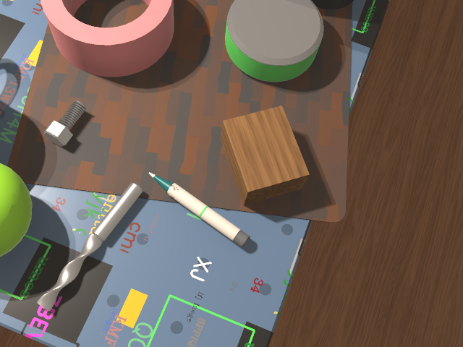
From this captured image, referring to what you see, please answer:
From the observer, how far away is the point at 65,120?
446mm

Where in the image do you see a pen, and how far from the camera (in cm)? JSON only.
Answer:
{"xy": [203, 211], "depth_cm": 43.1}

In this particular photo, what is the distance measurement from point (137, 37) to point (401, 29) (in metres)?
0.995

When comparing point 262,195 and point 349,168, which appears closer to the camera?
point 262,195

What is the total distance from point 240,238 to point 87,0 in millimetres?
267

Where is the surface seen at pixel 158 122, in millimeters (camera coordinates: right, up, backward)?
(-62, 44, -468)

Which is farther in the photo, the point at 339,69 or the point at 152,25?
the point at 339,69

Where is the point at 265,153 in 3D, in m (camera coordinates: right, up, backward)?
(0.026, 0.016, -0.429)

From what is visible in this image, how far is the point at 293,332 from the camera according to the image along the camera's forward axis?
101.2 centimetres

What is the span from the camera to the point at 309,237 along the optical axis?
3.548 ft

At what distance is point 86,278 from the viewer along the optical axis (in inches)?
16.42

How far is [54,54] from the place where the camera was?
0.485 m

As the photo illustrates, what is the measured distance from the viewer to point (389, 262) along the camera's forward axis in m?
1.075

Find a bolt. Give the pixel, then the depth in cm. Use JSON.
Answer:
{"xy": [64, 124], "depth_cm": 44.5}

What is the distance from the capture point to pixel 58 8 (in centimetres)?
44.6

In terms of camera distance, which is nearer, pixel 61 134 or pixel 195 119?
pixel 61 134

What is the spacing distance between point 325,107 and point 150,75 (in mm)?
158

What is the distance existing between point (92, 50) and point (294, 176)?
7.56 inches

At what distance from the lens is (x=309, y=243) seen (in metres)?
1.076
